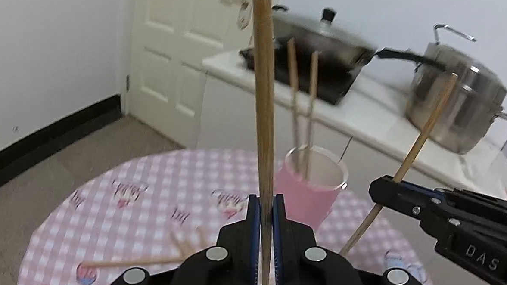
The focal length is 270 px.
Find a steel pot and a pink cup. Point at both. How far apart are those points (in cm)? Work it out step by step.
Steel pot: pixel (473, 106), depth ≈ 50.3 cm
Pink cup: pixel (308, 199), depth ≈ 29.8 cm
Difference in the image plane ≈ 47.9 cm
Depth difference = 50.3 - 29.8 = 20.5 cm
Total distance = √(difference in the image plane² + depth difference²) = √(47.9² + 20.5²) = 52.1 cm
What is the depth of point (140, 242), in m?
0.281
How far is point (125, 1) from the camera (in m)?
1.278
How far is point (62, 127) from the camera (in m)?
1.276
